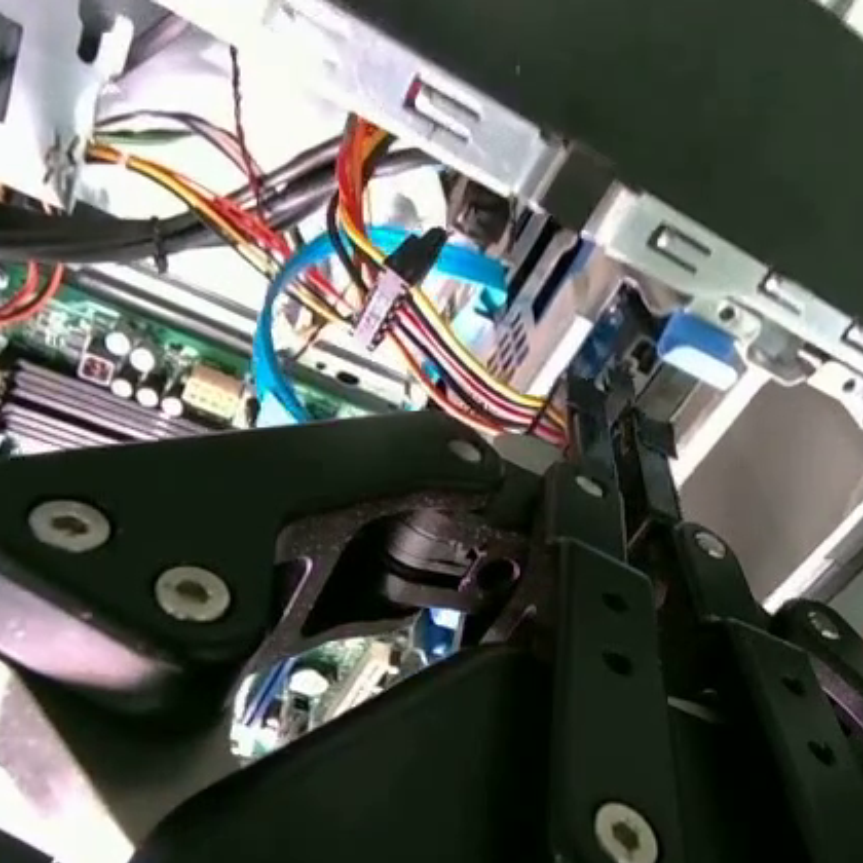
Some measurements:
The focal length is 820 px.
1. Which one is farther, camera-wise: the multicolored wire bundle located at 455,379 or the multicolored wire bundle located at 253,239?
multicolored wire bundle located at 253,239
